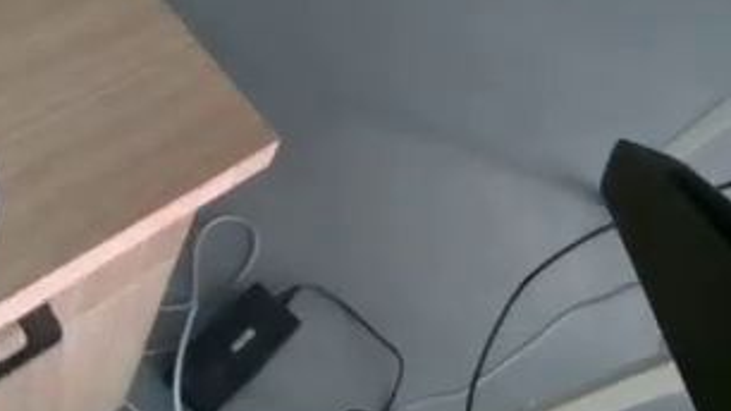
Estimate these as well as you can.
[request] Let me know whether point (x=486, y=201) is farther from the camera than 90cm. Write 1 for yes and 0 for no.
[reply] 1
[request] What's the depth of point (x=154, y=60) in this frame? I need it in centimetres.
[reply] It's about 43.7cm away.
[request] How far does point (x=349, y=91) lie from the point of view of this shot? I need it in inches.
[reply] That's 59.1in.
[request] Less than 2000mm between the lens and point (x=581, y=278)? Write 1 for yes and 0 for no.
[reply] 1
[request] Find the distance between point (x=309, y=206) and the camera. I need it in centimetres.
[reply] It's about 133.7cm away.
